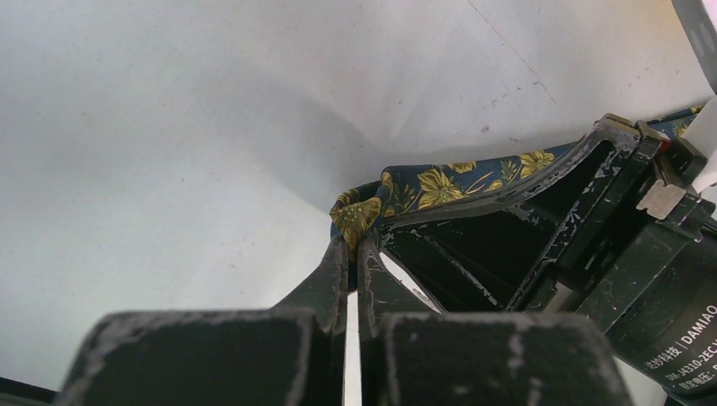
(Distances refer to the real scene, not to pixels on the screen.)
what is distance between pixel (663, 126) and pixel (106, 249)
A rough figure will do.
473 mm.
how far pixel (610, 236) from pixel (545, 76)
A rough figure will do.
209 mm.
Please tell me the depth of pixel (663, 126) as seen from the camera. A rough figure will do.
360 mm.
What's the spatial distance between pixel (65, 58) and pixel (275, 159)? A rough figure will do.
95 mm.
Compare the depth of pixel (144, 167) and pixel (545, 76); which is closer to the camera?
Pixel (144, 167).
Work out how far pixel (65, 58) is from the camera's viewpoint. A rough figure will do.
148 mm.
